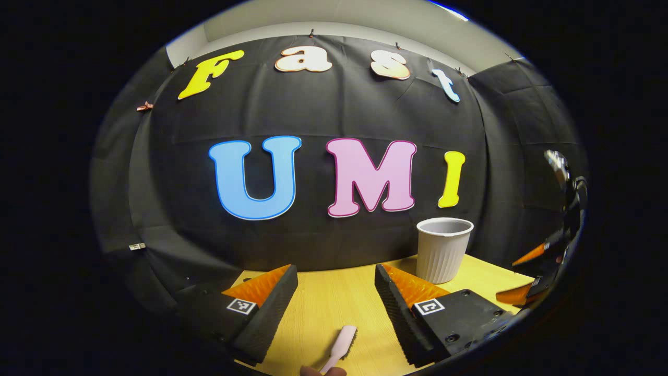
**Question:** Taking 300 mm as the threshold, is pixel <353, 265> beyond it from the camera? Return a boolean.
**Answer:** true

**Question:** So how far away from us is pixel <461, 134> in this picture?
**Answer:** 517 mm

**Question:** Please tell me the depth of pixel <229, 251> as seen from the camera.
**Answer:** 445 mm

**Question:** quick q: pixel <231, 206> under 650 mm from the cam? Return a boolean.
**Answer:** true

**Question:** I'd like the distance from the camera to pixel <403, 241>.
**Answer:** 535 mm

